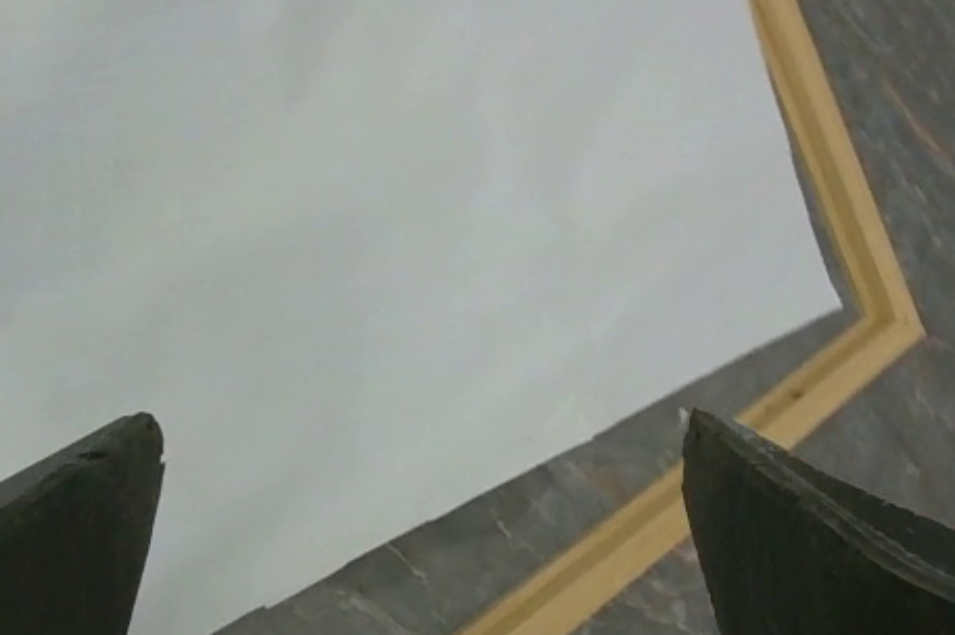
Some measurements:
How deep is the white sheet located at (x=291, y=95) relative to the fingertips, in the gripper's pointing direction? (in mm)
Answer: 179 mm
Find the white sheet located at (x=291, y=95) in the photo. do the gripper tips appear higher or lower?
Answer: Lower
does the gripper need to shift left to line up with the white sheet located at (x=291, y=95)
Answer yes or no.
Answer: Yes
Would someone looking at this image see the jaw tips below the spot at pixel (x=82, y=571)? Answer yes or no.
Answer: No
